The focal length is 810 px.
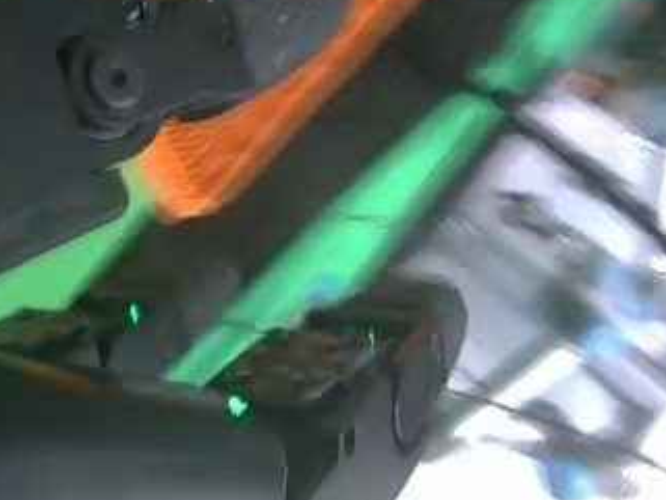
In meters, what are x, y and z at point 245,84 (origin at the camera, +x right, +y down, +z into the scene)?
(-0.011, -0.020, 0.097)

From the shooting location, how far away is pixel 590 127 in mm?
2072

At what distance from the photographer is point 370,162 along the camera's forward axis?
37.94 inches

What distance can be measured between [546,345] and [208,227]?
85.5cm

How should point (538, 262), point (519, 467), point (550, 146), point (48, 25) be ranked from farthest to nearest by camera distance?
point (519, 467), point (538, 262), point (550, 146), point (48, 25)

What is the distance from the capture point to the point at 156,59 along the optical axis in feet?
0.285

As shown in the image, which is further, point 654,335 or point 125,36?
point 654,335

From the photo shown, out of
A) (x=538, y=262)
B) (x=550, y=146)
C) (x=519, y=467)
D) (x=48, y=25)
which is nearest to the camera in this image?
(x=48, y=25)

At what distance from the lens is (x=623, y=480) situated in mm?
1706

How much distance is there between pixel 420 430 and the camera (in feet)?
0.393

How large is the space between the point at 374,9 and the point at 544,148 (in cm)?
55.5

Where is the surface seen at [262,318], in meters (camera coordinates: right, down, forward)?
(-0.082, 0.078, 0.925)

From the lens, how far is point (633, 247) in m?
2.022

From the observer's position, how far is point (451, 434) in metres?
1.528

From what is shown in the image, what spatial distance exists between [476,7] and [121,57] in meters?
0.969

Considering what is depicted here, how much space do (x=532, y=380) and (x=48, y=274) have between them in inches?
45.63

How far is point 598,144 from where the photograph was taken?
2.059 meters

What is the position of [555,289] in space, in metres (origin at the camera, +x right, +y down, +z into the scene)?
(0.431, 0.076, 1.590)

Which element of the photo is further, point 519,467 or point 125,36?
point 519,467

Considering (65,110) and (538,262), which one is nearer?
(65,110)

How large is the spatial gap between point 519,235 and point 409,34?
0.767 m

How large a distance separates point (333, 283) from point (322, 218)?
0.188 m

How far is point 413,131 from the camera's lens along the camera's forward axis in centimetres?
96.2
